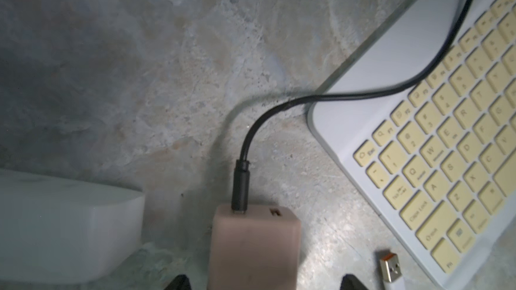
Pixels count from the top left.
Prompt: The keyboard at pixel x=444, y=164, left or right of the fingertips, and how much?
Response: Right: 116 mm

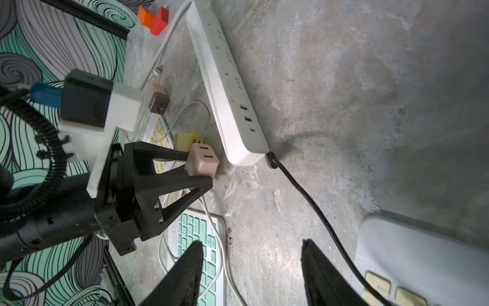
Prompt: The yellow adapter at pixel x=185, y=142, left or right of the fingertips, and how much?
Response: Left: 96 mm

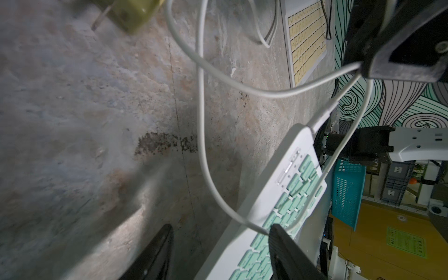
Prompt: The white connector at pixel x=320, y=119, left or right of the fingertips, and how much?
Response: Right: 76 mm

